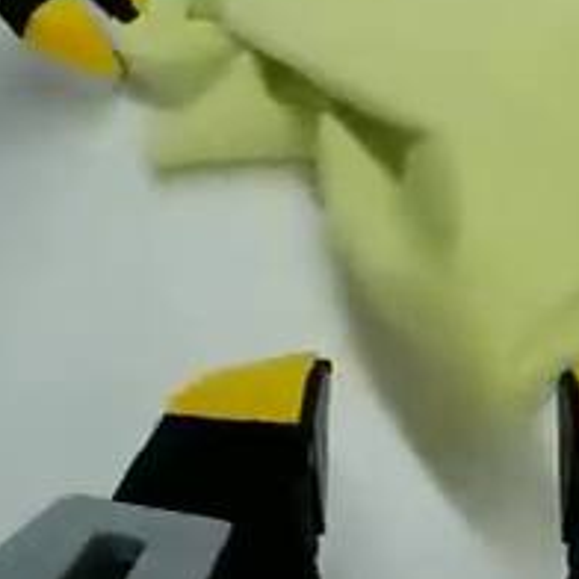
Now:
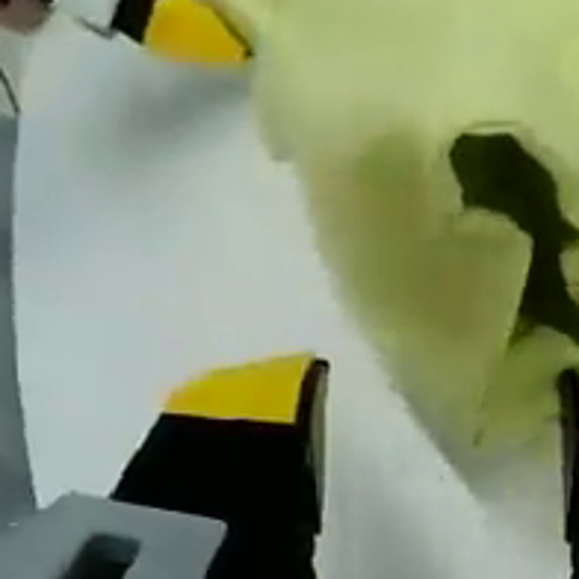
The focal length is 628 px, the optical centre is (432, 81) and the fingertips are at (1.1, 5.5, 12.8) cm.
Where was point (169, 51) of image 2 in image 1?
[48, 50]
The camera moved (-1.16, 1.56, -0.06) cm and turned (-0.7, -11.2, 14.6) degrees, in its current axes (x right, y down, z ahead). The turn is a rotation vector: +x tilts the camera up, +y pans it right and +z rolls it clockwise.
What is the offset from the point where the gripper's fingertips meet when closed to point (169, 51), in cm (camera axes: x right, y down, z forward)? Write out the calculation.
Match in image 1: (48, 50)
Lens distortion: too large to triangulate
Depth: about 27.4 cm
Right of the camera: about -12.2 cm
Down from the camera: about -1.4 cm
From the fingertips = (right, down, depth) - fingertips = (-12.2, -1.4, 27.4) - (1.1, 5.5, 12.8) = (-13.3, -6.9, 14.6) cm
Between the fingers? no
